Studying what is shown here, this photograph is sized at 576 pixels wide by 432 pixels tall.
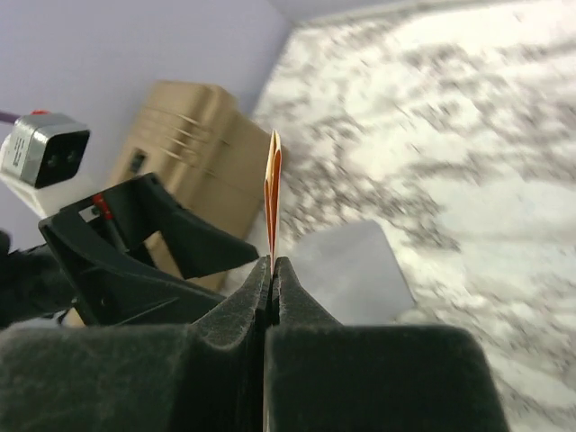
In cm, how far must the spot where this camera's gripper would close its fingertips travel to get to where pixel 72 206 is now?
17.3

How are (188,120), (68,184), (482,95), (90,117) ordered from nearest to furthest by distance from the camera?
(68,184)
(482,95)
(188,120)
(90,117)

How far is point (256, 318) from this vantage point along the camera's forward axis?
8.4 cm

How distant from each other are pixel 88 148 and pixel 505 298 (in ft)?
2.363

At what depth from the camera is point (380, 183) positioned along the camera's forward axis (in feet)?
1.642

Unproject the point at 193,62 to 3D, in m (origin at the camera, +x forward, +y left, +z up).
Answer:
(0.741, 0.207, 0.330)

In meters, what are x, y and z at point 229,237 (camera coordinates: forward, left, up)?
(0.306, 0.053, -0.016)

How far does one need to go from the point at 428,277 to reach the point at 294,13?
2.210 feet

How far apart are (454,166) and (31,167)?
0.424 m

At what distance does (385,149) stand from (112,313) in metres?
0.415

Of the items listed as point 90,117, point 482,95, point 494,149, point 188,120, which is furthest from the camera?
point 90,117

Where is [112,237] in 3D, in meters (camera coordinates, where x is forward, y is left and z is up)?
(0.265, 0.134, -0.014)

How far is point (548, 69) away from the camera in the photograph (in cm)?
39.4

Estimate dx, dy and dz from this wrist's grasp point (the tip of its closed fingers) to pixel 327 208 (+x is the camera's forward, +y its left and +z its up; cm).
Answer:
(40.3, -6.2, 3.5)

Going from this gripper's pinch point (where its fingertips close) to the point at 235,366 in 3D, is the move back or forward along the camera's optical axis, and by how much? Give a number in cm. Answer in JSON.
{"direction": "back", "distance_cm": 10.1}

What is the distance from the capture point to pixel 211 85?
52.4cm

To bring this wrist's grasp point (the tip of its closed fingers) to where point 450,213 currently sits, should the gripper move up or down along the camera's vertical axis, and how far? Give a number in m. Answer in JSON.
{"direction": "up", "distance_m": 0.025}

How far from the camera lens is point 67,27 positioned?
0.602m

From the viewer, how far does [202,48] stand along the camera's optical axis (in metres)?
0.744

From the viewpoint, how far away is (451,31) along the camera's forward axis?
0.503m

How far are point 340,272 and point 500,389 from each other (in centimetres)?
22.7

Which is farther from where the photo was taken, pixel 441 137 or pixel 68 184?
pixel 441 137

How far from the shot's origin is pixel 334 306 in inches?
18.98

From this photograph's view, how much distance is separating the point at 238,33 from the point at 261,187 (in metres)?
0.387

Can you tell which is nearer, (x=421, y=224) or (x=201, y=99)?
(x=421, y=224)

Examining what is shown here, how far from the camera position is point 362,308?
454 millimetres

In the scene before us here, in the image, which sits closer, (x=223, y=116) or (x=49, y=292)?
(x=49, y=292)
